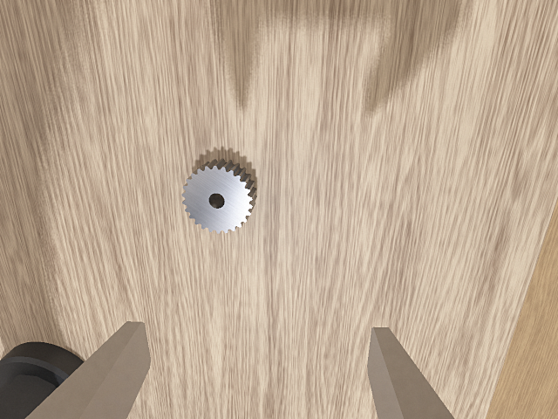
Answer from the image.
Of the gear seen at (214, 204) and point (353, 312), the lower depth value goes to the gear seen at (214, 204).
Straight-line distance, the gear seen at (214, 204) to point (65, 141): 4.3 inches.
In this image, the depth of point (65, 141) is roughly 9.2 inches.
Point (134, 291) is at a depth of 10.7 inches.
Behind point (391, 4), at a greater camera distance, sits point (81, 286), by 3.6 inches.
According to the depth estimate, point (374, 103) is 8.0 inches from the camera.
